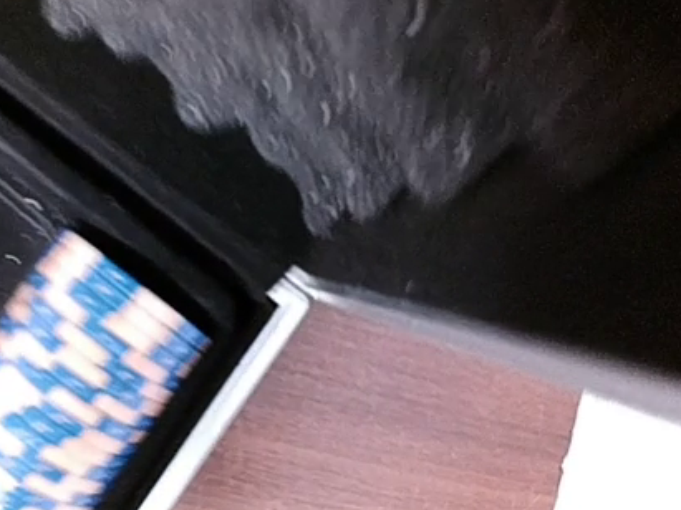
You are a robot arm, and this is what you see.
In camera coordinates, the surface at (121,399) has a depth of 99 millimetres.
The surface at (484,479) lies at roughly 169 millimetres from the camera.
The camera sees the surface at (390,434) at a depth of 160 millimetres.
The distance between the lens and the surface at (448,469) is 165 millimetres.
